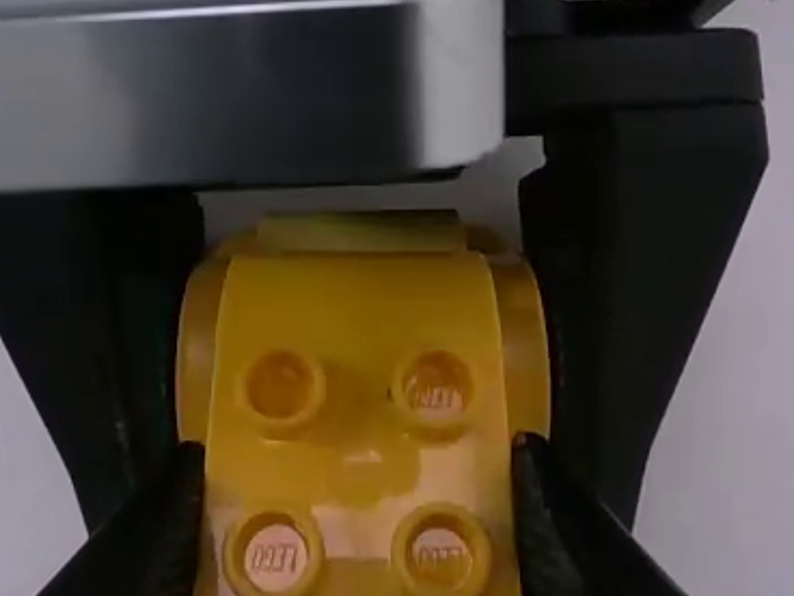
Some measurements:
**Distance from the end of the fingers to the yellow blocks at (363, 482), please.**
1.2 centimetres

